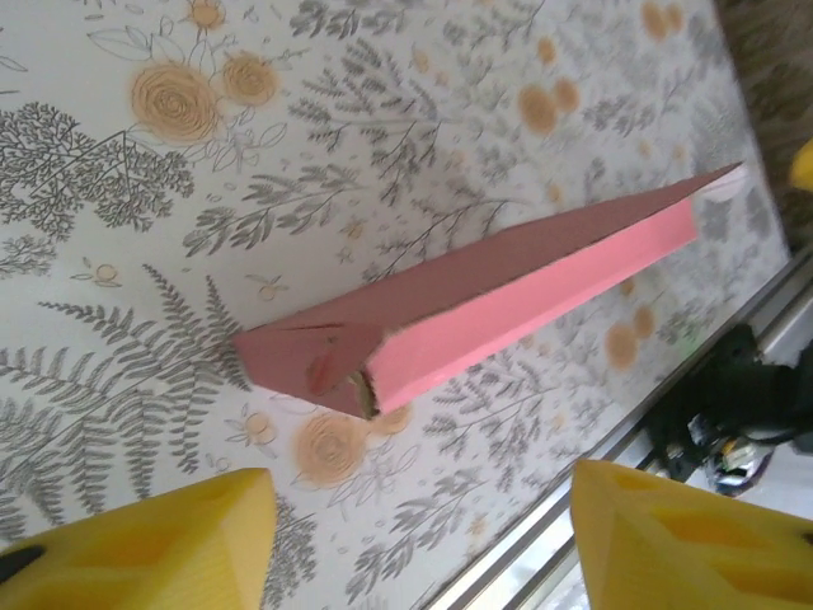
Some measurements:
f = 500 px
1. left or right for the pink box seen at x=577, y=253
Right.
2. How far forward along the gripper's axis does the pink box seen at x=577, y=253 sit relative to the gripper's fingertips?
101 millimetres.
